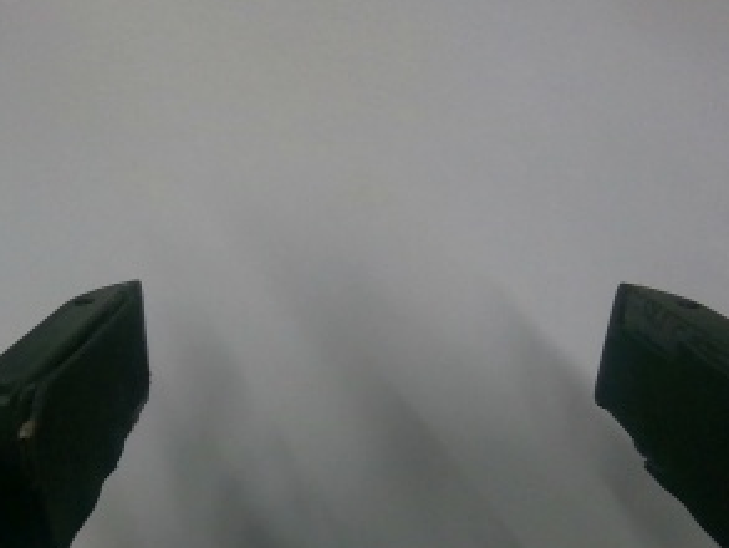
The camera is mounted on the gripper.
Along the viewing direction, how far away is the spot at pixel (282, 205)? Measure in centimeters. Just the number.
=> 16.6
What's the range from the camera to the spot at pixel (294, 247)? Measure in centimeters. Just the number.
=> 15.8
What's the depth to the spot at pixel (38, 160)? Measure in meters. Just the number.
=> 0.165
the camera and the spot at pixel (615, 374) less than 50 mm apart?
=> Nope
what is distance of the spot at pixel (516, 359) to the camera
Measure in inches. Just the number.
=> 5.8
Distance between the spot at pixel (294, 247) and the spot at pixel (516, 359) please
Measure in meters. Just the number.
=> 0.069
